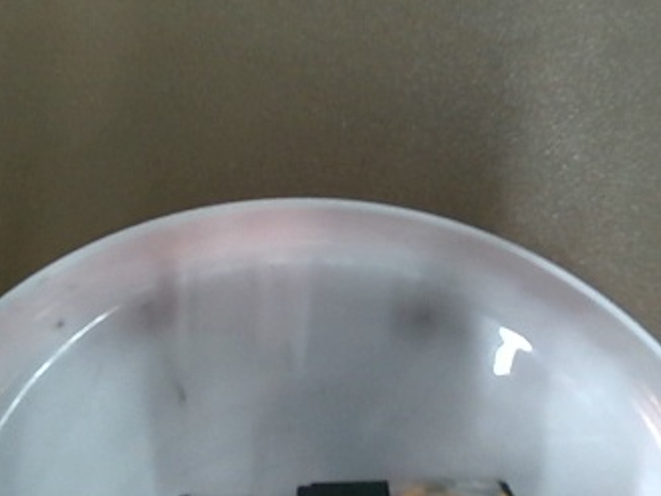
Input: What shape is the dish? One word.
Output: Round
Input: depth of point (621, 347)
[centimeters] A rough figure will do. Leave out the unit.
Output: 15
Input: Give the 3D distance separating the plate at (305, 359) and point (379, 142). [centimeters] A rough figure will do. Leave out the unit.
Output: 5
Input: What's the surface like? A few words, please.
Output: Plain brownish-grey, slightly speckled
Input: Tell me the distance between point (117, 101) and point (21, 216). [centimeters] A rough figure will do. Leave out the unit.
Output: 3
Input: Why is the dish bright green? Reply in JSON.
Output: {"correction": "The dish isn't bright green; it is whitish-grey."}
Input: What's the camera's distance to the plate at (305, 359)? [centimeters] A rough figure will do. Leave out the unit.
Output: 16
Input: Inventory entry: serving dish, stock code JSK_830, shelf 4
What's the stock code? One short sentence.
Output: The stock code is JSK_830.
